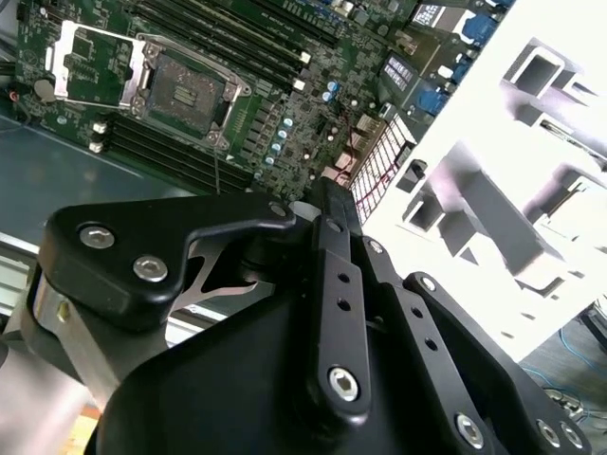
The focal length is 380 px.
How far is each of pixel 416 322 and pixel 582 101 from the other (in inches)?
13.12

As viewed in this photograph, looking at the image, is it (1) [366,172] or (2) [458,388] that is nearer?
(2) [458,388]

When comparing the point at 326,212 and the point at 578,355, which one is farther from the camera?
the point at 578,355

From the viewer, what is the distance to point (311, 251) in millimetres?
105

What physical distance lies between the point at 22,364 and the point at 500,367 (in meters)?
0.47

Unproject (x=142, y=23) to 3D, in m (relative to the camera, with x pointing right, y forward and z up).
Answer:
(-0.129, 0.303, 0.165)

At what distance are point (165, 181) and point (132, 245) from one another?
1.057ft

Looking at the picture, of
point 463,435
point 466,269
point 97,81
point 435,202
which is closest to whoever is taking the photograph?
point 463,435

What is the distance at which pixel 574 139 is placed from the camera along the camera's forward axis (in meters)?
0.35

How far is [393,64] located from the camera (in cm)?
28.3

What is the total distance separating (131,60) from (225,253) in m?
0.27

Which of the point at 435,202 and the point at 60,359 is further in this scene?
the point at 435,202

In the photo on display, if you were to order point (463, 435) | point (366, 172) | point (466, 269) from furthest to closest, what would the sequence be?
1. point (466, 269)
2. point (366, 172)
3. point (463, 435)

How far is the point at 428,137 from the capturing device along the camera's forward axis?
0.19 meters

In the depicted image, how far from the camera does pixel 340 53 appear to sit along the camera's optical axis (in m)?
0.31

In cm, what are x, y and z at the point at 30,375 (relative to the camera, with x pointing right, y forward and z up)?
(-28.2, 38.7, -15.6)

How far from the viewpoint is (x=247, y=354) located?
6.8 centimetres

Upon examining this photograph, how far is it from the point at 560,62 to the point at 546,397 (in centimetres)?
29.6

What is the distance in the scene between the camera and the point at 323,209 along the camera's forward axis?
0.14 m

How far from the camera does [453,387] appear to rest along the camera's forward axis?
0.239 feet

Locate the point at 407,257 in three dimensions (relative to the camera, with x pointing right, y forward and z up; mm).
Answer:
(124, 441, -37)

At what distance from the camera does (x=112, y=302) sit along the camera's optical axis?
67mm

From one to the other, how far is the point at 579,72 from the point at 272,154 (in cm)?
27.7
